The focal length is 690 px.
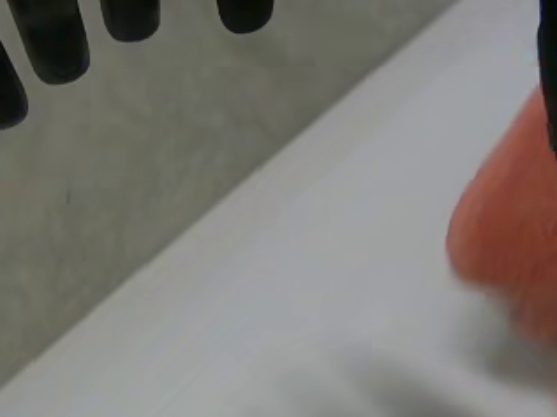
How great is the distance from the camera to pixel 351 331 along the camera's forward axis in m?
0.405

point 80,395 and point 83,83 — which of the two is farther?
point 83,83

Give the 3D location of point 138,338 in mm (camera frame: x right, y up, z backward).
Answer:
(-116, -108, -563)

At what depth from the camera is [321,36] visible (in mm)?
736

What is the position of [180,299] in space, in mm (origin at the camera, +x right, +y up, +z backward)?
(-82, -78, -576)

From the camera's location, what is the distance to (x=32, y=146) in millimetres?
656

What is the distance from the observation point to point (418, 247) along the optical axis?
444mm

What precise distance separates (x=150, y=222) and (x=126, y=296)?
0.282ft

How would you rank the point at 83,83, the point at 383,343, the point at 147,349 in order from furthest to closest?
the point at 83,83
the point at 147,349
the point at 383,343

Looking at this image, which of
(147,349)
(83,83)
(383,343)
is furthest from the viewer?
(83,83)

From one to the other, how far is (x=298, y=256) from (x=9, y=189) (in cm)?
30.3

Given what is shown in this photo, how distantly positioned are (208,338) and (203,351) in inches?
0.52

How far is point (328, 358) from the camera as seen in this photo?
0.395m

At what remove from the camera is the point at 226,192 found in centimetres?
72.3

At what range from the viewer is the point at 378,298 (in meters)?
0.420

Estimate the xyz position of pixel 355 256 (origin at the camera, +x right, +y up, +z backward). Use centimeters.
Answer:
(5.3, -3.4, -48.0)

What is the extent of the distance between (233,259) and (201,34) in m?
0.245

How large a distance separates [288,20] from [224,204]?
0.201m

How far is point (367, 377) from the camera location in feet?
1.179

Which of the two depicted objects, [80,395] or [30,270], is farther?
[30,270]

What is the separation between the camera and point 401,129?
60.7 centimetres

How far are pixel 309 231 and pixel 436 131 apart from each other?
13.1 centimetres

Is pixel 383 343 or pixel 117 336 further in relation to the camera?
pixel 117 336
